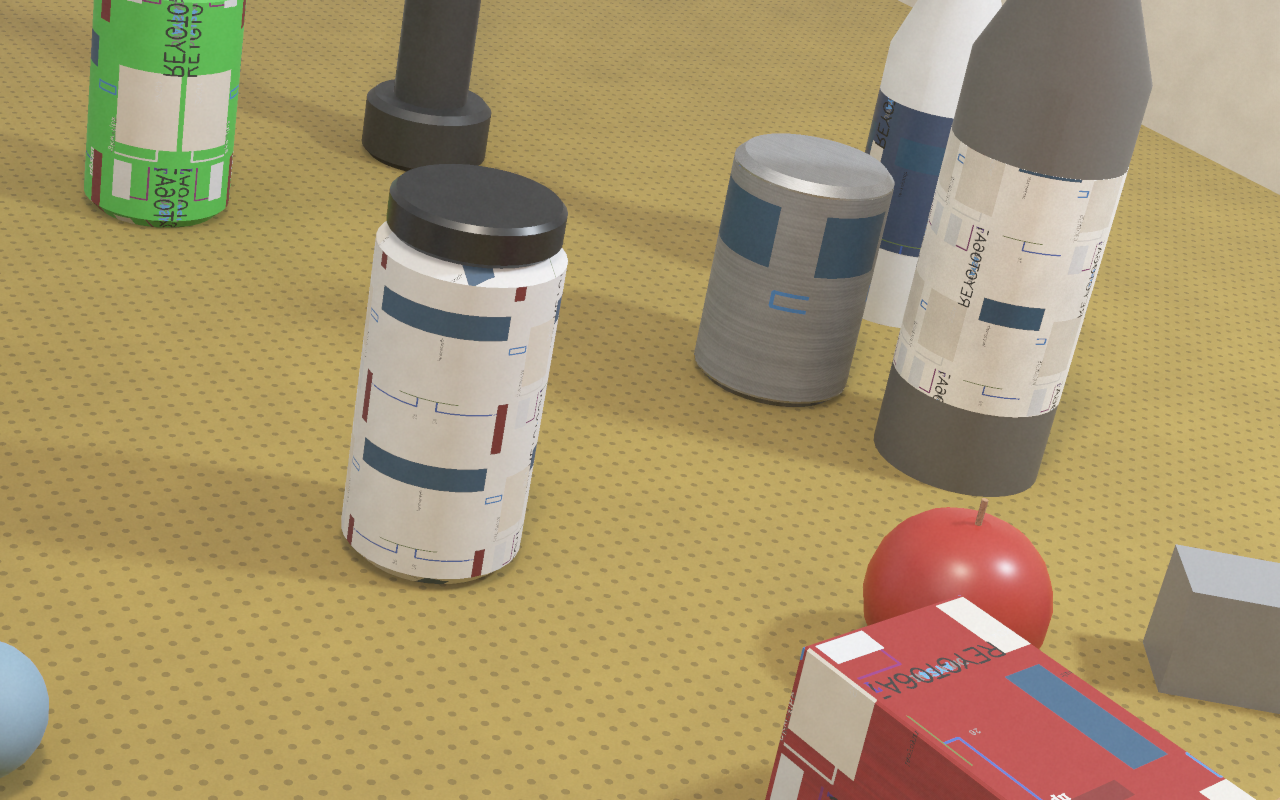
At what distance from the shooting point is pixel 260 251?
0.979 m

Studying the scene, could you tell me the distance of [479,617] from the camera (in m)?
0.720

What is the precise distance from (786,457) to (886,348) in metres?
0.151

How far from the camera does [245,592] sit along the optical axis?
27.89 inches

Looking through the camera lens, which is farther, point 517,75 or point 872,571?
point 517,75

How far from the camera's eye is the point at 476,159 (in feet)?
3.688

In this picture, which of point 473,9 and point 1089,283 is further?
point 473,9

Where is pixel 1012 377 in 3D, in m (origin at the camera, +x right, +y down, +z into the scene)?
(0.159, -0.010, 0.849)

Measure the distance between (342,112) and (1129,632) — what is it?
600 millimetres

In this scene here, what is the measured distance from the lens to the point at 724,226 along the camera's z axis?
910 mm

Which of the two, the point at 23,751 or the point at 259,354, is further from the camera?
the point at 259,354

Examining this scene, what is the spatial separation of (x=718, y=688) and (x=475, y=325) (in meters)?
0.155

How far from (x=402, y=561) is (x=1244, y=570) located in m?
0.318

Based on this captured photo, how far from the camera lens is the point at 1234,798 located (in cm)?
57.1

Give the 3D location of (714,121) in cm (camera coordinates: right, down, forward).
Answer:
(4.8, -18.1, 129.0)

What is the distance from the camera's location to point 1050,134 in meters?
0.802

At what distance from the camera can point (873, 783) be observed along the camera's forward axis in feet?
1.939
